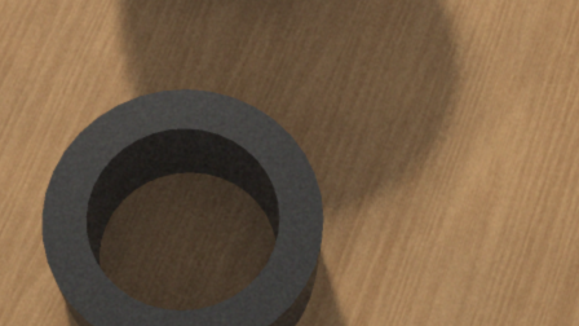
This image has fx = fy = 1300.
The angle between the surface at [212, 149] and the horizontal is 90 deg.
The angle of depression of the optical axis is 68 deg.
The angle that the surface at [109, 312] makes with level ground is 0 deg.
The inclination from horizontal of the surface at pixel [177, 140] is 90 deg.
